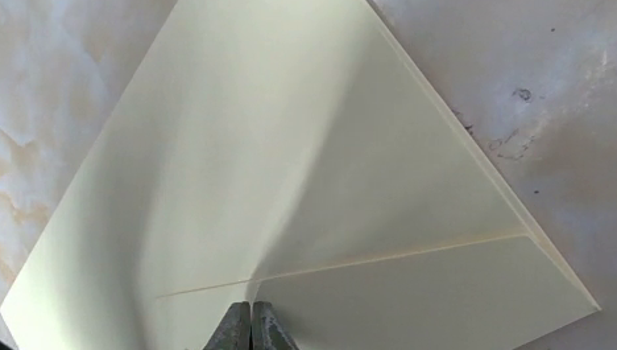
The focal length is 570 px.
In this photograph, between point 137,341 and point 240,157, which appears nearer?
point 240,157

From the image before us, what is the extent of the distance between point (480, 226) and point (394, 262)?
2.1 centimetres

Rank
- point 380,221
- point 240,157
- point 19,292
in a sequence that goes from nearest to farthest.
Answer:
point 380,221 < point 240,157 < point 19,292

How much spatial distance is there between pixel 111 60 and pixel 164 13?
0.090ft

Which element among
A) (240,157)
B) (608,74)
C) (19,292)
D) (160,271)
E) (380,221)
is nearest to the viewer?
(608,74)

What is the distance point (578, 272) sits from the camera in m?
0.103

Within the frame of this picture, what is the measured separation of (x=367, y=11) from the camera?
0.119 meters

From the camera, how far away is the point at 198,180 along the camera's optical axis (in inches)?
6.09

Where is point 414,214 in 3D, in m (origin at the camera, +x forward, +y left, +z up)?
(0.119, -0.022, -0.008)

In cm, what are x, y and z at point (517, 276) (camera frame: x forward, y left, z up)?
(11.0, -4.0, -1.9)

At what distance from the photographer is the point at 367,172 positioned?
4.89 inches

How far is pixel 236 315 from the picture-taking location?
5.02 inches

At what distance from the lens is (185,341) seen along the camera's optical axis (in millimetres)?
172

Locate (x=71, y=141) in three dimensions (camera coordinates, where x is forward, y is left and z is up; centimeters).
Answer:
(18.8, 7.9, 1.1)

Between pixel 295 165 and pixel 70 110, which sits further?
pixel 70 110

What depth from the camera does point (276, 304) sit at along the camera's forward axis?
14.5cm

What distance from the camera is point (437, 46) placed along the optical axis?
112 millimetres

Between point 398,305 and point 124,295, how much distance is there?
0.104 metres

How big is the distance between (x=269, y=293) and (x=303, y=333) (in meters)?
0.014

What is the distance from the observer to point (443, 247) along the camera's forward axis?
0.384 feet

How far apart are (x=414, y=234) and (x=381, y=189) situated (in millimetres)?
12

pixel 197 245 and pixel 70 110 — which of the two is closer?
pixel 197 245

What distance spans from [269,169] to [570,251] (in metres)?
0.068
